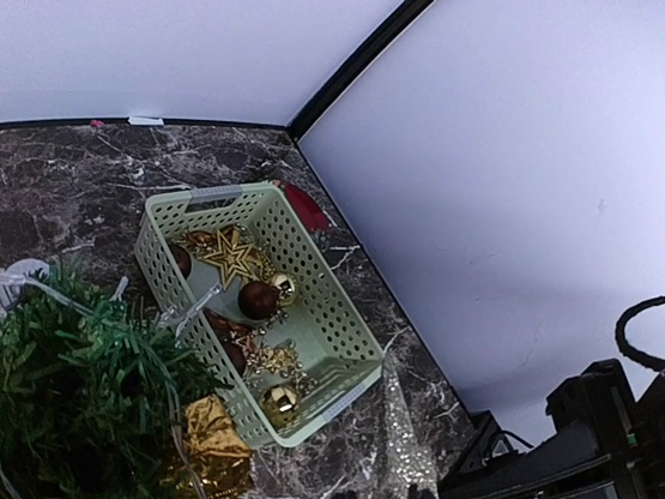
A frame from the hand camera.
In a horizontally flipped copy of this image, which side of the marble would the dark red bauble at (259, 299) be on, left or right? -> left
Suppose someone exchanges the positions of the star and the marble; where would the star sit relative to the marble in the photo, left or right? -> left
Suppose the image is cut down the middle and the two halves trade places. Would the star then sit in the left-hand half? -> no
